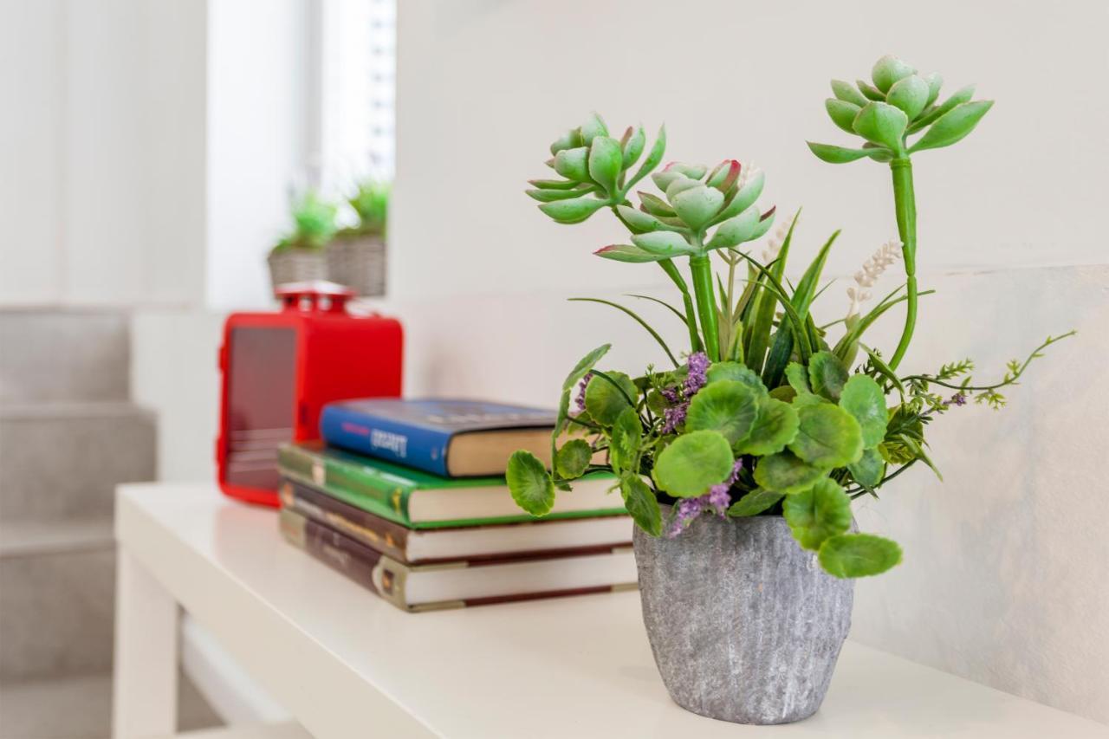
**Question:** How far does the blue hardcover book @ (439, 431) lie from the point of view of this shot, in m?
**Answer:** Looks like 1.096 m.

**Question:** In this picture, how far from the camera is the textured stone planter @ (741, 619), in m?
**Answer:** About 0.847 m.

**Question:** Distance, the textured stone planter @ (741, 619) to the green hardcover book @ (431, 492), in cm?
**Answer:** approx 27.9 cm

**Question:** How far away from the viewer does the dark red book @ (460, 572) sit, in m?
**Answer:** 1.076 m.

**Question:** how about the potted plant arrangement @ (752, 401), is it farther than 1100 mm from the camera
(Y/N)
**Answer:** N.

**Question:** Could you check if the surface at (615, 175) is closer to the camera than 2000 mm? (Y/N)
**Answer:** Y.

